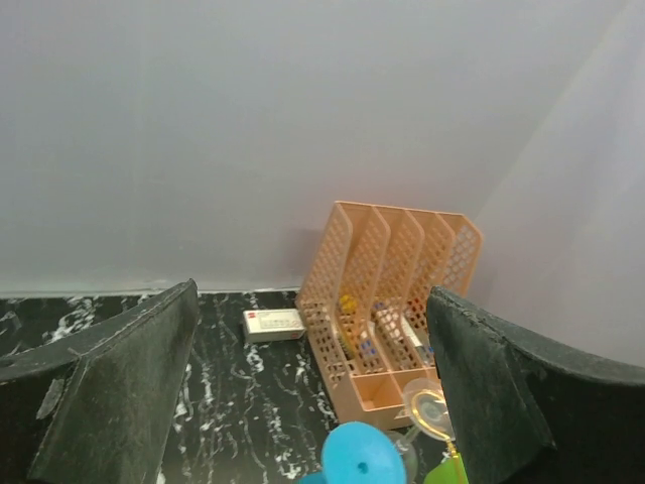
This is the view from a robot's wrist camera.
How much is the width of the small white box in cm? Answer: Approx. 6.0 cm.
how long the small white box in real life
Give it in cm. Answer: Approx. 12.0 cm.
